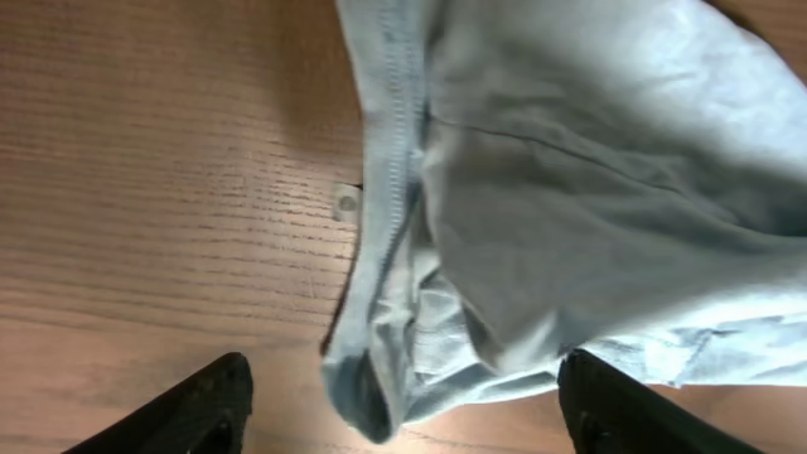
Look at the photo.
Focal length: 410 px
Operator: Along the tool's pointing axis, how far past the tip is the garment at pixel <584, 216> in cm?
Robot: 8.0 cm
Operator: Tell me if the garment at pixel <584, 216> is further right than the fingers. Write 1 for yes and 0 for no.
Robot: 1
